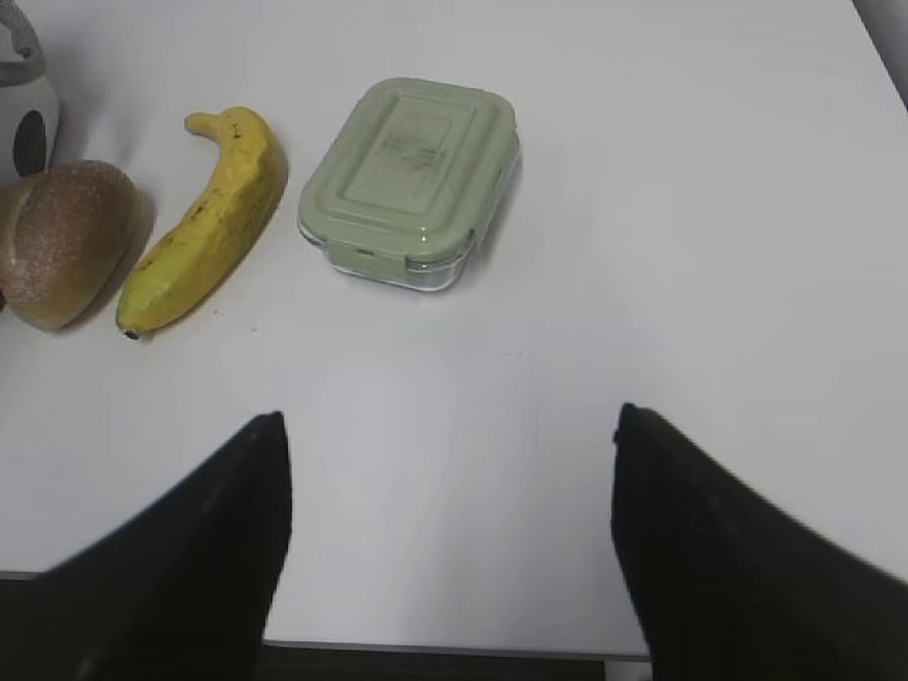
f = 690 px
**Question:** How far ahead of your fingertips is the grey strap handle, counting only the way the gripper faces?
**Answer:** 13.8 inches ahead.

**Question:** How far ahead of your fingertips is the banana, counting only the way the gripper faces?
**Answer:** 11.5 inches ahead.

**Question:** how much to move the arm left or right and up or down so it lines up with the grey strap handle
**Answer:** You'd go 10.0 inches left and 1.3 inches up.

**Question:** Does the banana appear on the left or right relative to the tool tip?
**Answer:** Pretty sure it's left.

